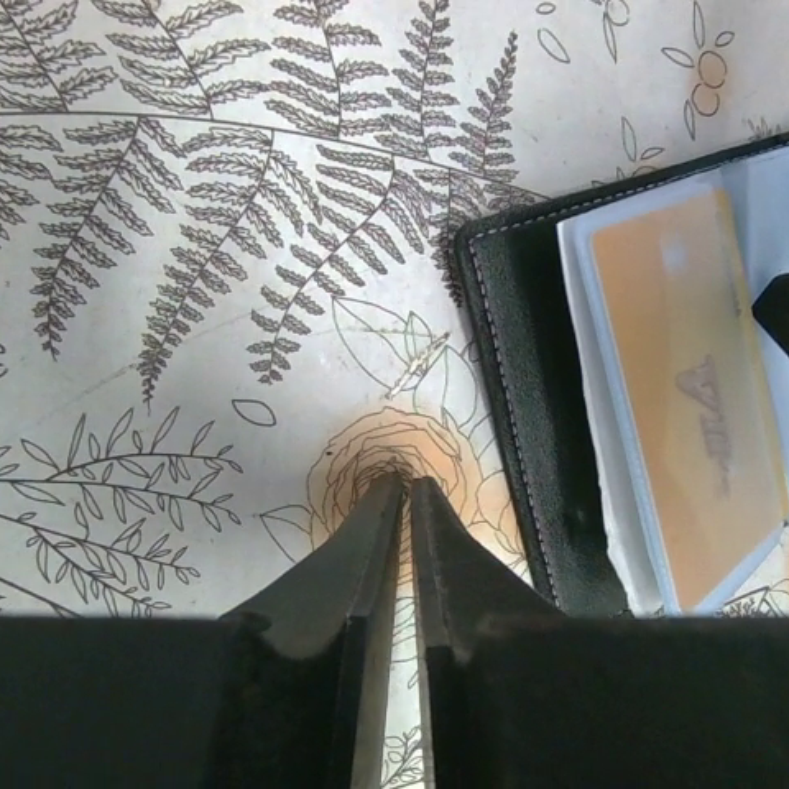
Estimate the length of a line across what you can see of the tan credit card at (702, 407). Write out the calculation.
Real size ≈ 9.0 cm
Edges: (656, 210), (739, 562)
Size in pixels = sqrt((739 - 656)^2 + (562 - 210)^2) = 362 px
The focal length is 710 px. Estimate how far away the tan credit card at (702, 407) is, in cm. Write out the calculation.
Distance = focal length * real size / size in pixels = 710 * 9.0 / 362 = 17.7 cm
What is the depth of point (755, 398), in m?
0.18
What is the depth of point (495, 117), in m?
0.15
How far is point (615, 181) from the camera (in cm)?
16.7
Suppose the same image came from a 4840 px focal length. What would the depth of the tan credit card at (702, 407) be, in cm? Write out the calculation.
Distance = focal length * real size / size in pixels = 4840 * 9.0 / 362 = 120.3 cm
